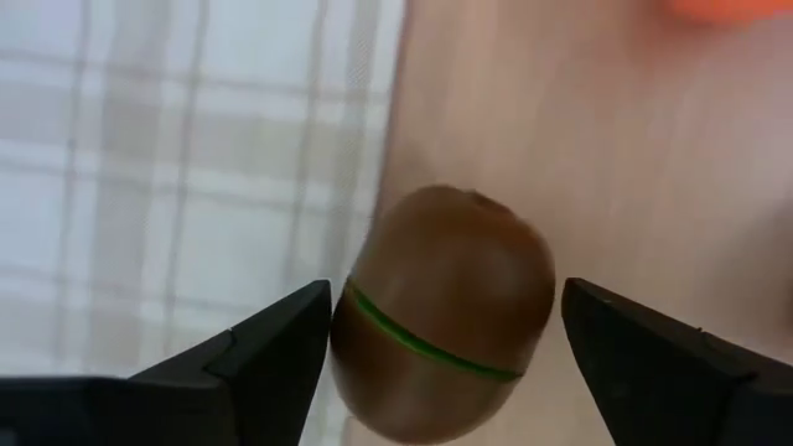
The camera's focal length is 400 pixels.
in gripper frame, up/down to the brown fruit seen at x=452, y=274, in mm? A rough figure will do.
17 mm up.
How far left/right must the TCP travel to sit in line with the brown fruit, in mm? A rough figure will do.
1 mm to the right.
